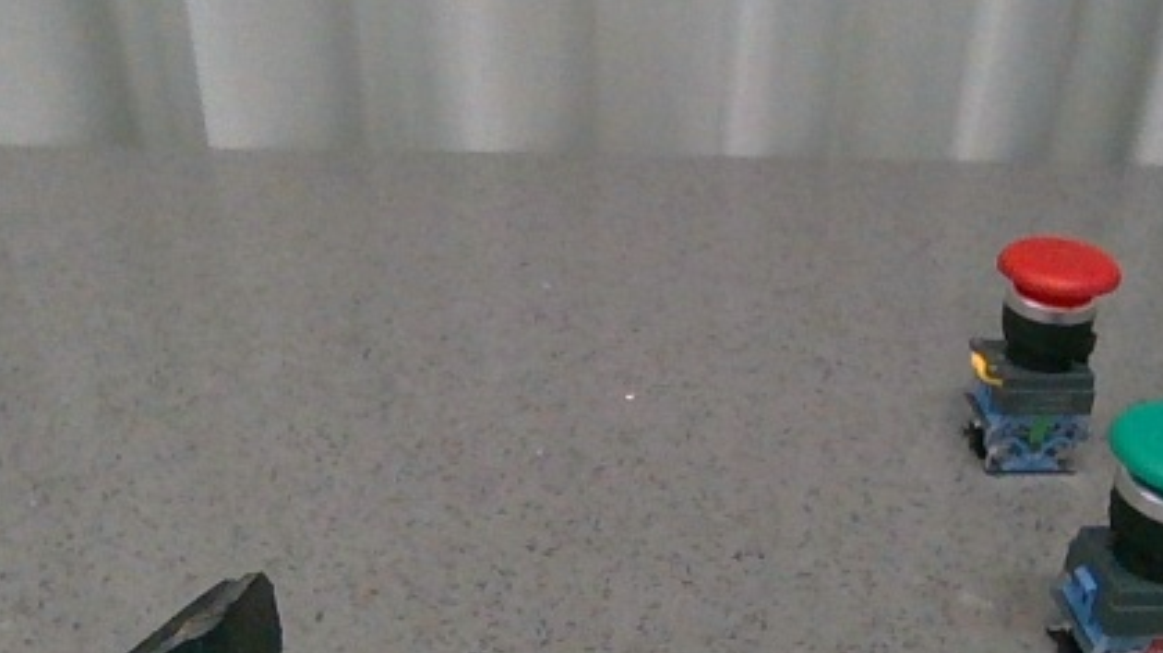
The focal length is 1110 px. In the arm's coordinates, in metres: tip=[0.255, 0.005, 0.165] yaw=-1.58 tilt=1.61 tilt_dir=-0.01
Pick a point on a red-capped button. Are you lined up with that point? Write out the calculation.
Red-capped button: at (1053, 269)
Going straight down, the gripper lands: below the image
Offset right in the image ~ 0.132 m
Offset up in the image ~ 0.246 m
Image right, in the arm's axes = (cos(yaw), sin(yaw)) = (cos(-1.58), sin(-1.58)) = (-0.009, -1.000)
Image up, in the arm's axes = (-sin(yaw), cos(yaw)) = (1.000, -0.009)
Move = offset right * image right + offset up * image up = 0.132 * (-0.009, -1.000) + 0.246 * (1.000, -0.009) = (0.245, -0.134) m
New position = tip + move = (0.255, 0.005) + (0.245, -0.134) = (0.500, -0.129) m
Distance to move = sqrt(0.245**2 + (-0.134)**2) = 0.279 m
Lined up (within 0.02 m)? 0.279 >= 0.02, so no
